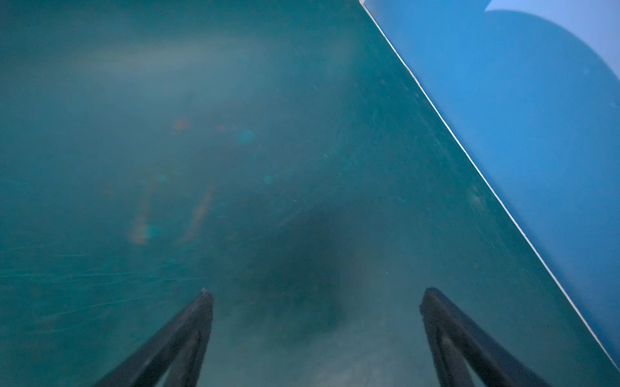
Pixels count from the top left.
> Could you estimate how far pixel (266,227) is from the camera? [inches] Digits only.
7.4
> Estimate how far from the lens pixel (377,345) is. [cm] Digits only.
16.6
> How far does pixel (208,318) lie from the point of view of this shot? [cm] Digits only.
9.5
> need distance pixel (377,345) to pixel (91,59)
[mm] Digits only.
387
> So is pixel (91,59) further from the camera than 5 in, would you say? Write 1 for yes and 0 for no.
1
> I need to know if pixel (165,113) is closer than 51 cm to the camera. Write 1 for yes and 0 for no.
1
